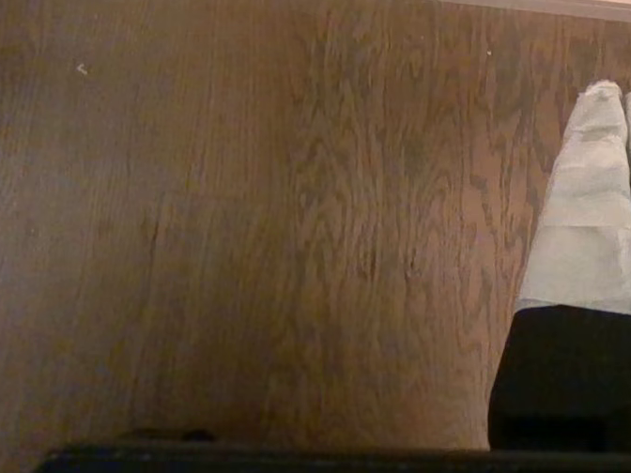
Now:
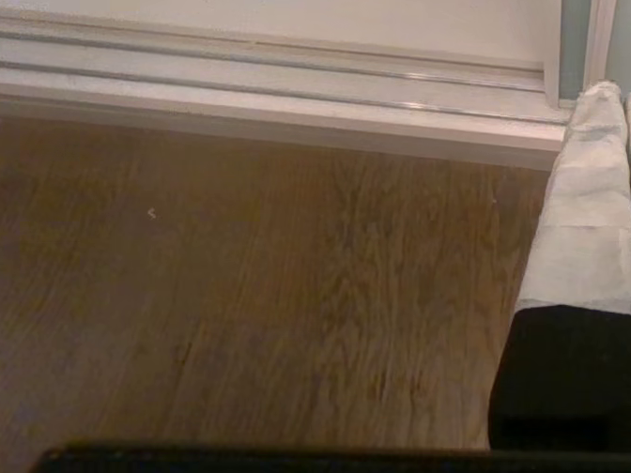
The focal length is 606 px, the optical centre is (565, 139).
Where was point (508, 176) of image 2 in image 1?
[505, 22]
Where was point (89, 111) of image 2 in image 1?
out of view
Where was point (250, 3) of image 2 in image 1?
out of view
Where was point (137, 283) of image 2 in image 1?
[84, 152]
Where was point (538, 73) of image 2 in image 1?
out of view
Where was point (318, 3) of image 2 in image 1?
out of view
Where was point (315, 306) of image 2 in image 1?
[290, 178]
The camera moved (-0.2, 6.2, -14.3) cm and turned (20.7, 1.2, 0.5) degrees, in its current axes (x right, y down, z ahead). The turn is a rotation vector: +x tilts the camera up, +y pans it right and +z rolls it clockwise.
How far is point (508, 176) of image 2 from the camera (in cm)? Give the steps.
In image 1: (505, 22)
Lens distortion: small
Without the rotation = (505, 22) rotated by (-20.7, -1.2, -0.5) degrees = (492, 244)
Disparity in y = 244 - 176 = 68 px
Pixels from centre = 244 - 139 = 105 px
Depth = (focal length * move down - pixels from centre * move ahead) / disparity = (606 * 6.2 - 105 * (-14.3)) / 68 = (3757.2 - (-1501.5)) / 68 = 5258.7 / 68 = 77.3 cm
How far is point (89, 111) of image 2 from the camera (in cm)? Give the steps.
In image 1: out of view, so can't triangulate
Depth: about 76.1 cm
